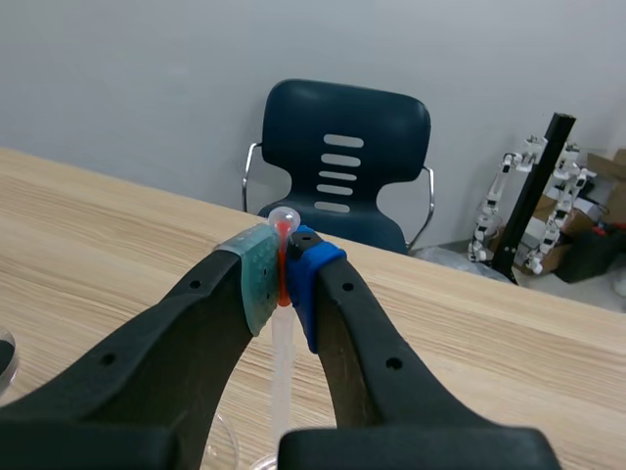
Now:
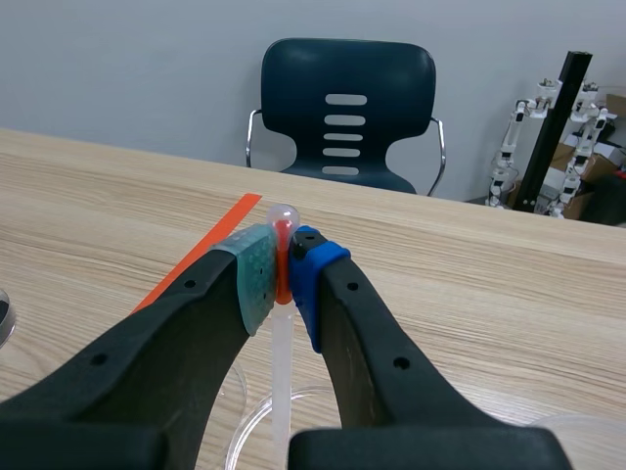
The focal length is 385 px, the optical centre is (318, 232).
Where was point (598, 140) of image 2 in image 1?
[578, 196]
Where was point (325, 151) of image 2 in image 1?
[319, 187]
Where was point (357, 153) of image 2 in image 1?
[350, 192]
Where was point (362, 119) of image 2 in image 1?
[357, 161]
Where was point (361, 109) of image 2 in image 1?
[357, 151]
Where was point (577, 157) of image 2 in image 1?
[558, 211]
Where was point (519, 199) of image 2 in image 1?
[501, 245]
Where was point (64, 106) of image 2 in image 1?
[67, 121]
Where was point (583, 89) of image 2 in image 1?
[566, 149]
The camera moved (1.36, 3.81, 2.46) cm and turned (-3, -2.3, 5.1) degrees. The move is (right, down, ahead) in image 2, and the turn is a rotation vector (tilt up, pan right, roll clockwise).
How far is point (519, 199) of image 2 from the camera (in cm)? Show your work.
Same point in image 1: (501, 245)
Lens distortion: small
Corrected for the turn = (501, 245) rotated by (3, 2.3, -5.1) degrees = (520, 208)
Disparity in y = 208 − 199 = 9 px, too small to triangulate
Depth ≈ 163.5 cm
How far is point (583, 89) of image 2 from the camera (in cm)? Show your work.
Same point in image 1: (566, 149)
Lens distortion: small
Corrected for the turn = (566, 149) rotated by (3, 2.3, -5.1) degrees = (583, 102)
Disparity in y = 102 − 89 = 13 px
Pixels from centre = 102 − 232 = -130 px
Depth = (focal length × move down − pixels from centre × move ahead) / disparity = (385 × 3.81 − (-130) × 2.46) / 13 = (1466.85 − (-319.8)) / 13 = 1786.65 / 13 = 137.4 cm
